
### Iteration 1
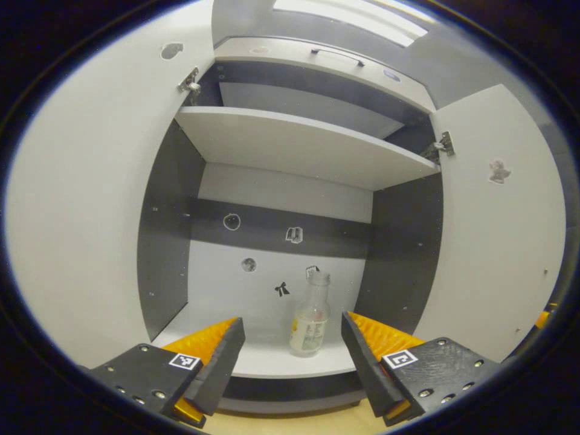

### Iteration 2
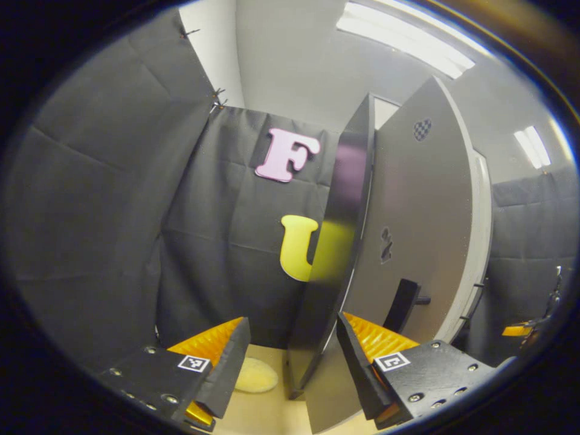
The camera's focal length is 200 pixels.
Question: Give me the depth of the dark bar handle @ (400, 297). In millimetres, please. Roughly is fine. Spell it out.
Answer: One hundred fifty-two millimetres

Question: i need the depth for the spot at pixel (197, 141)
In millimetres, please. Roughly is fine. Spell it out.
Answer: Eight hundred seventeen millimetres

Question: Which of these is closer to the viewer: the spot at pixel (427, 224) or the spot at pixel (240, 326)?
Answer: The spot at pixel (240, 326)

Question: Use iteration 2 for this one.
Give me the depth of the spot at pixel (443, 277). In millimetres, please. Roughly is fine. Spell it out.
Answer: One hundred forty millimetres

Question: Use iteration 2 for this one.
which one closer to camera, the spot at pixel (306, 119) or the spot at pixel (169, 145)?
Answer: The spot at pixel (169, 145)

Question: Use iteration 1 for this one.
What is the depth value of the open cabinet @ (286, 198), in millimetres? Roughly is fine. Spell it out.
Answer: Five hundred twenty-one millimetres

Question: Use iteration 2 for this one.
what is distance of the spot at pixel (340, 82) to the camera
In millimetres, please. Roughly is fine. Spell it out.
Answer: One thousand five hundred eighty-six millimetres

